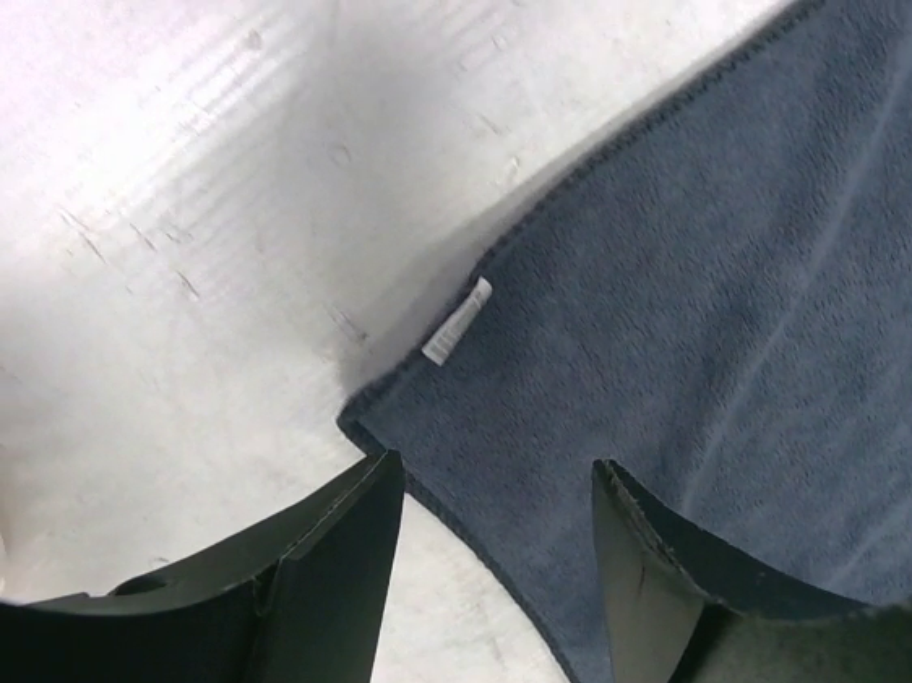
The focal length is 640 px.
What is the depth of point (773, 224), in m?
0.186
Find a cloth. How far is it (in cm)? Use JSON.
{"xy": [770, 307], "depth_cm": 19.8}
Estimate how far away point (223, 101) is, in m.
0.144
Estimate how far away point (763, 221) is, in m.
0.185
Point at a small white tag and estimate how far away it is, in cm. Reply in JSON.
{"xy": [445, 339], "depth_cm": 18.1}
